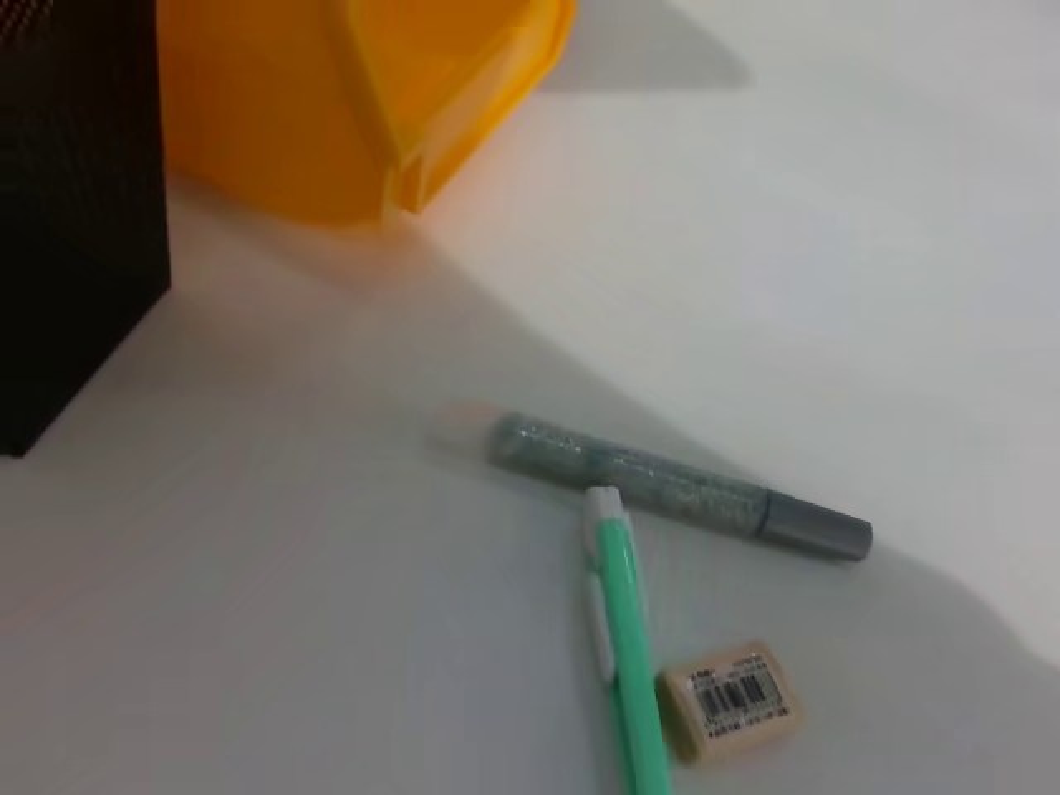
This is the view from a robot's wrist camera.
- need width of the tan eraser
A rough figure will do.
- About 24 mm.
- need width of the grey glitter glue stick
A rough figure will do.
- About 15 mm.
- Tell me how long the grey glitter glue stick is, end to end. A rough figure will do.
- About 131 mm.
